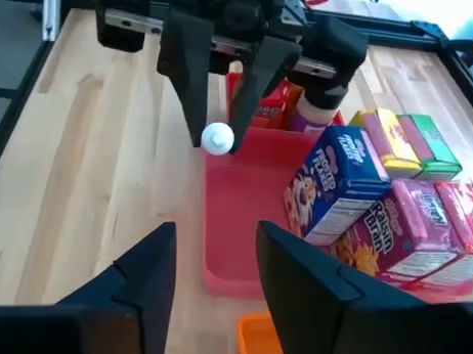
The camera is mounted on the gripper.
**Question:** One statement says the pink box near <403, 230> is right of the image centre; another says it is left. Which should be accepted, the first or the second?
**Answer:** the first

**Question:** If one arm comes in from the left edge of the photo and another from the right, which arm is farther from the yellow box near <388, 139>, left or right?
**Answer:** left

